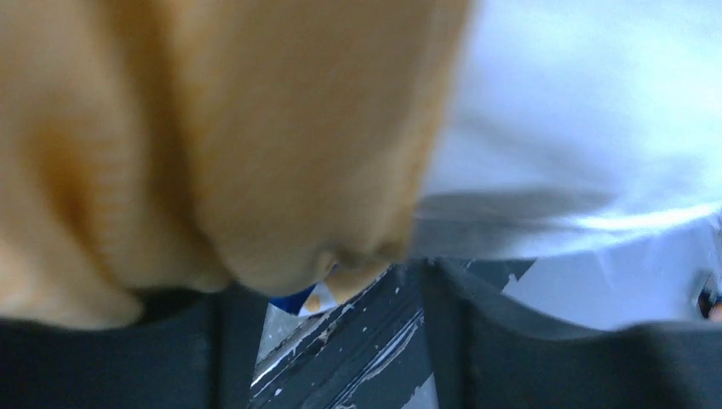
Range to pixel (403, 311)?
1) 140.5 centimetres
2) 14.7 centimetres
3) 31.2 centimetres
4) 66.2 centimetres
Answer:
3
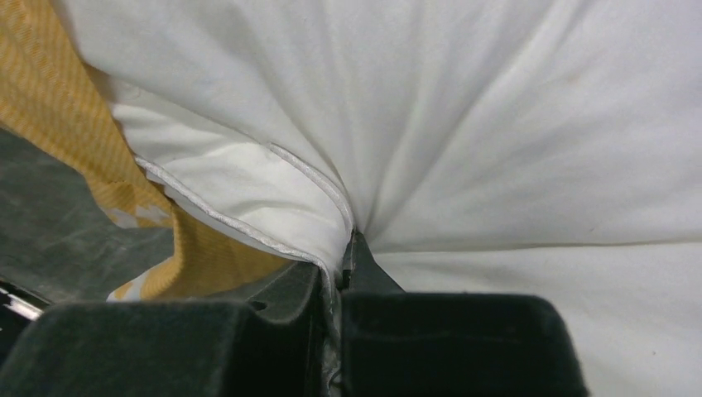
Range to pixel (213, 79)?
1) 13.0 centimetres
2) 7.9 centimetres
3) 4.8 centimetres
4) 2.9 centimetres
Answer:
1
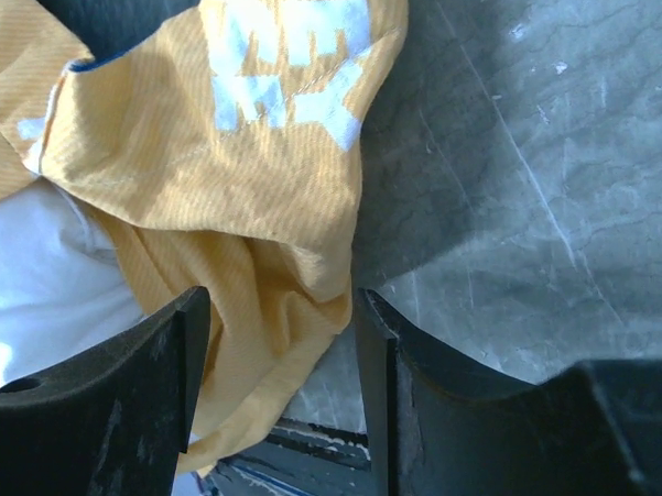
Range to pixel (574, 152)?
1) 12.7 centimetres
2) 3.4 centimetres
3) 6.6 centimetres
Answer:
1
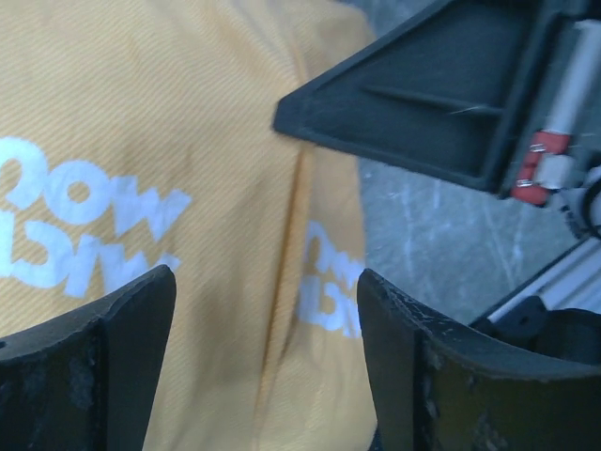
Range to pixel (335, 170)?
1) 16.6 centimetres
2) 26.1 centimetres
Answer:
2
